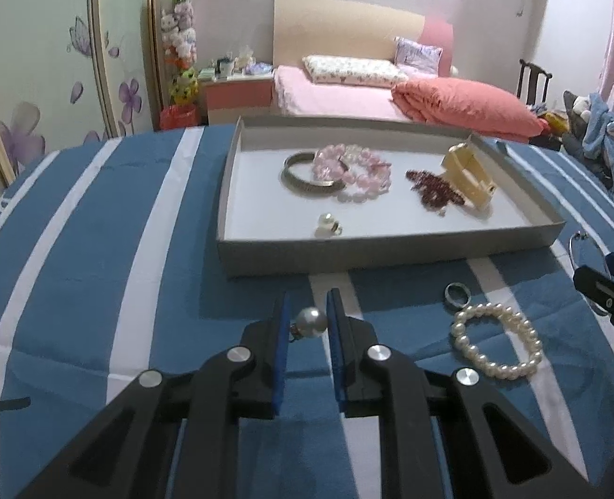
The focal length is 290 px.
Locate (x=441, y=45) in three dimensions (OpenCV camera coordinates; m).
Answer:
(1.103, -1.635, 1.745)

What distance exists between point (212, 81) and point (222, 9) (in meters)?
0.595

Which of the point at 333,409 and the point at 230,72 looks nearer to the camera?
the point at 333,409

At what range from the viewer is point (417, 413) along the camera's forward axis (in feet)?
0.176

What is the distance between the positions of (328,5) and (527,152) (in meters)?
1.879

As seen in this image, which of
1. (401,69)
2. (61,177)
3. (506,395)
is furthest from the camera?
(401,69)

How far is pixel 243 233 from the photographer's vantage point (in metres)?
0.220

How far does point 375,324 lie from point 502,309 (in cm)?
9.9

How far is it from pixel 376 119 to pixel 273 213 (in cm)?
19.4

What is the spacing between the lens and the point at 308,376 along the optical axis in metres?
0.149

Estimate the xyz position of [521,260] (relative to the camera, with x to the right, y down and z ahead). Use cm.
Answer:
(20.0, 1.4, 21.8)

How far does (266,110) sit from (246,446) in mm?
1937

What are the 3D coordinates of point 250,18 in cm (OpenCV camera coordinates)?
(-40.2, -160.6, 153.1)

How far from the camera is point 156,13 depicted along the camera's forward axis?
128.2 centimetres

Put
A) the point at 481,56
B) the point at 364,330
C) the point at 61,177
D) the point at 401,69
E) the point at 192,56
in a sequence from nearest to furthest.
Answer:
the point at 364,330 < the point at 61,177 < the point at 192,56 < the point at 401,69 < the point at 481,56

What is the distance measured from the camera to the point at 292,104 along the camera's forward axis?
1.291 m

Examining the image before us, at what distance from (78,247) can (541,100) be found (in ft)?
10.546

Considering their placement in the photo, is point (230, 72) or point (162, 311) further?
point (230, 72)

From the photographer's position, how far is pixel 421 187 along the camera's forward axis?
0.276 meters

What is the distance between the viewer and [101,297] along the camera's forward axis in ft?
0.550

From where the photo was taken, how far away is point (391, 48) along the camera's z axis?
1.758 m

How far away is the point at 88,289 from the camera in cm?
17.0

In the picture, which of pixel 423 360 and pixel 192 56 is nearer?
pixel 423 360
